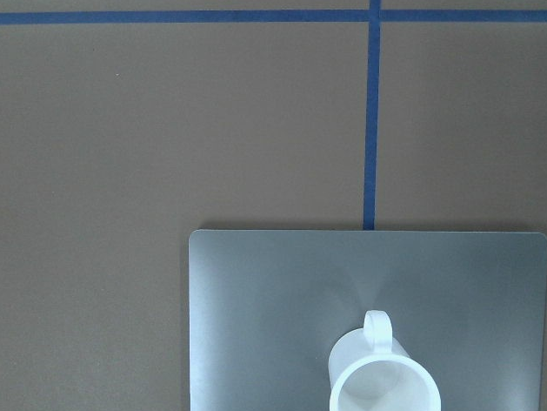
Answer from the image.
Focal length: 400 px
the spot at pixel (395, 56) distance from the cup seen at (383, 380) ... 27.4 cm
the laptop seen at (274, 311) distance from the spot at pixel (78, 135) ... 23.3 cm
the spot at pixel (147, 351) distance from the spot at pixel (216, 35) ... 28.9 cm
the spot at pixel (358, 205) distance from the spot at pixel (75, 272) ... 26.3 cm
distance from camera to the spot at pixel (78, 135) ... 36.0 cm
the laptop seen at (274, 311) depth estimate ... 35.3 cm
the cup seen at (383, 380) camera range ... 33.8 cm
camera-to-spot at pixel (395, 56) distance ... 34.4 cm
